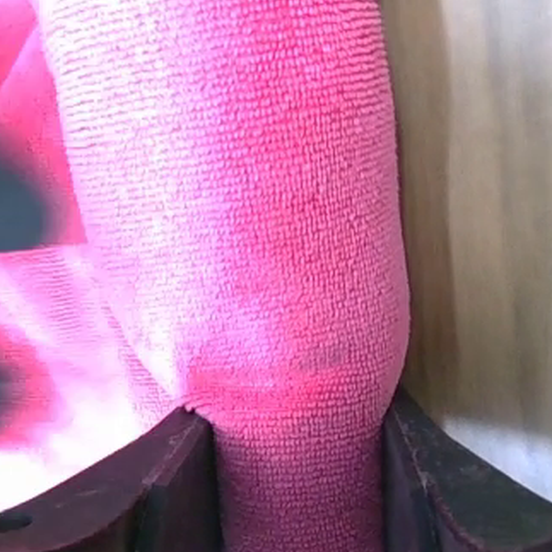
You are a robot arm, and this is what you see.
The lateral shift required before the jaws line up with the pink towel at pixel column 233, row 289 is one centimetre to the left.
